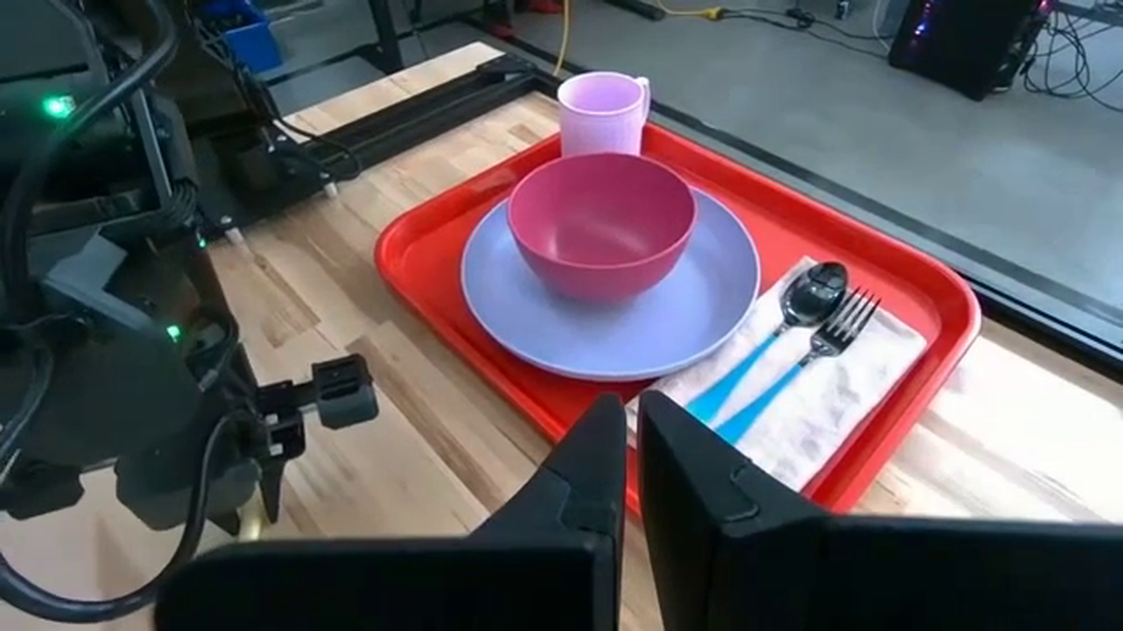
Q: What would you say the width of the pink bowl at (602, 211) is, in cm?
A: around 14.3 centimeters
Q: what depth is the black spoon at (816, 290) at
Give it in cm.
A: around 46.3 centimeters
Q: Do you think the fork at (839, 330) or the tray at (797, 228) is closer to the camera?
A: the fork
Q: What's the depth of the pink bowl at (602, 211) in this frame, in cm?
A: around 50.7 centimeters
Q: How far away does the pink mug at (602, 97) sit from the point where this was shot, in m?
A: around 0.579 meters
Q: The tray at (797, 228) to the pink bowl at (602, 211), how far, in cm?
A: around 20.0 centimeters
